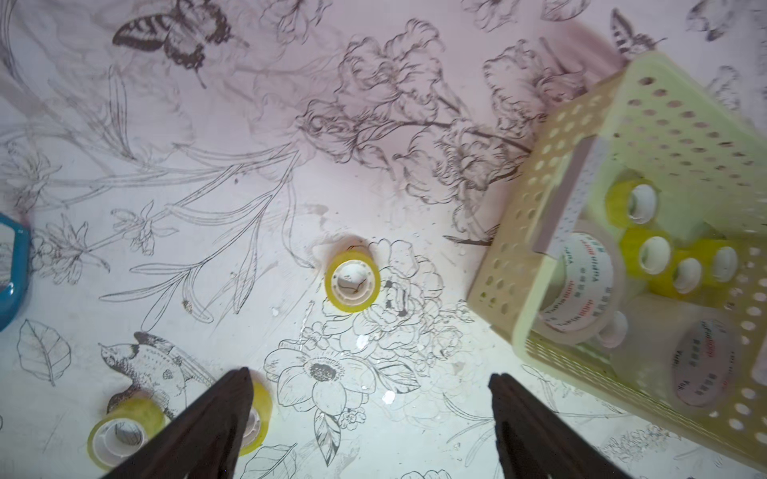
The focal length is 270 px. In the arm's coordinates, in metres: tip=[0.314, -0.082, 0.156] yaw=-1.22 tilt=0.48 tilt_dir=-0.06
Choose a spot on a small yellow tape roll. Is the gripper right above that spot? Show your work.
Small yellow tape roll: pixel (352, 276)
Going straight down, the gripper lands at: (338, 295)
Offset right in the image ≈ 0.014 m
Offset up in the image ≈ 0.011 m
Image right, in the arm's axes = (cos(yaw), sin(yaw)) = (cos(-1.22), sin(-1.22)) = (0.344, -0.939)
Image up, in the arm's axes = (-sin(yaw), cos(yaw)) = (0.939, 0.344)
Move = offset right × image right + offset up × image up = 0.014 × (0.344, -0.939) + 0.011 × (0.939, 0.344) = (0.015, -0.009) m
New position = tip + move = (0.314, -0.082) + (0.015, -0.009) = (0.329, -0.091) m
Distance to move = √(0.015² + (-0.009)²) = 0.017 m
Lined up (within 0.02 m)? 0.017 < 0.02, so yes
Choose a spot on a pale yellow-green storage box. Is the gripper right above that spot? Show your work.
Pale yellow-green storage box: pixel (675, 137)
Going straight down, the gripper lands at: (338, 295)
Offset right in the image ≈ 0.260 m
Offset up in the image ≈ 0.117 m
Image right, in the arm's axes = (cos(yaw), sin(yaw)) = (cos(-1.22), sin(-1.22)) = (0.344, -0.939)
Image up, in the arm's axes = (-sin(yaw), cos(yaw)) = (0.939, 0.344)
Move = offset right × image right + offset up × image up = 0.260 × (0.344, -0.939) + 0.117 × (0.939, 0.344) = (0.199, -0.204) m
New position = tip + move = (0.314, -0.082) + (0.199, -0.204) = (0.513, -0.286) m
Distance to move = √(0.199² + (-0.204)²) = 0.285 m
Lined up (within 0.02 m)? 0.285 ≥ 0.02, so no
